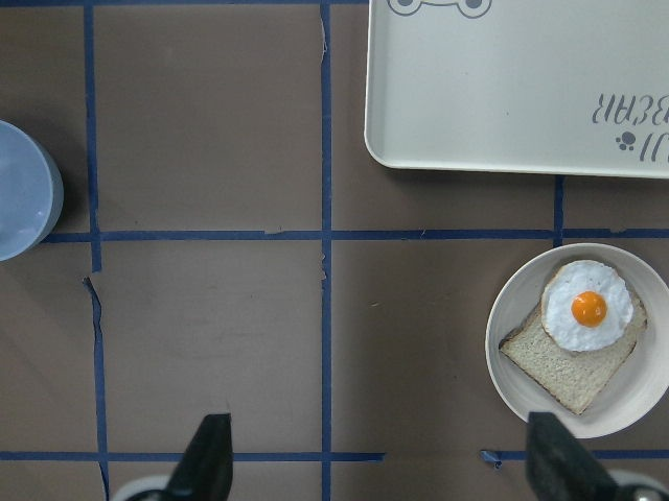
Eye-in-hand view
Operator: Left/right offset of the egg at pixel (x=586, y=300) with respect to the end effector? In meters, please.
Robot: It's 0.232 m right.
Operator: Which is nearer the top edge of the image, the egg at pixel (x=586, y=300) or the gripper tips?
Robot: The egg at pixel (x=586, y=300) is nearer the top of the image than the gripper tips.
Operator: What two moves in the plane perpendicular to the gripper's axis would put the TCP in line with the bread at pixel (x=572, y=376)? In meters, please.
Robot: It's 0.225 m right and 0.107 m down in the gripper's frame.
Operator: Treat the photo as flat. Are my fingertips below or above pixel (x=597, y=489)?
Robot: The fingertips appear above pixel (x=597, y=489) in the photo.
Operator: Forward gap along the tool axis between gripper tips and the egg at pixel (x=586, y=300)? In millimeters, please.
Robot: Around 319 mm forward.
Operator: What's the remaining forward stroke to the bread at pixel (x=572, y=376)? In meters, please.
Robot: Roughly 0.326 m.
